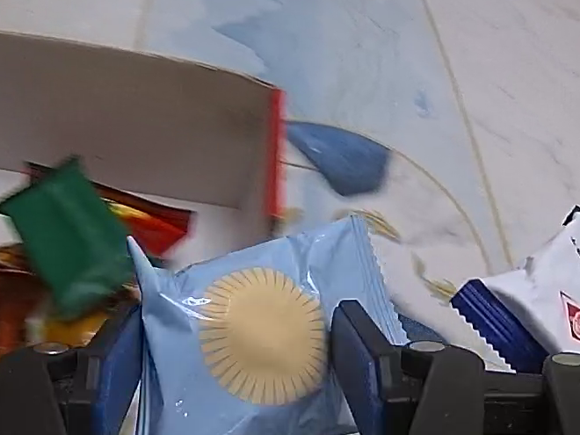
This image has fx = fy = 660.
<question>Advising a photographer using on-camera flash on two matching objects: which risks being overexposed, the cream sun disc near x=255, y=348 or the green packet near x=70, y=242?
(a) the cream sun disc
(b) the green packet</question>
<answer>a</answer>
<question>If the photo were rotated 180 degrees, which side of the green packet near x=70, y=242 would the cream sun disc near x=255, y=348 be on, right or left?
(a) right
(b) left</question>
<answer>b</answer>
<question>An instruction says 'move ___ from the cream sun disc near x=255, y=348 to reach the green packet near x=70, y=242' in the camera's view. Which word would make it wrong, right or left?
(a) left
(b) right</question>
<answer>b</answer>
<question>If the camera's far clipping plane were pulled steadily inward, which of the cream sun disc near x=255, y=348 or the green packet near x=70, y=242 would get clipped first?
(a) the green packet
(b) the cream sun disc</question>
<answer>a</answer>
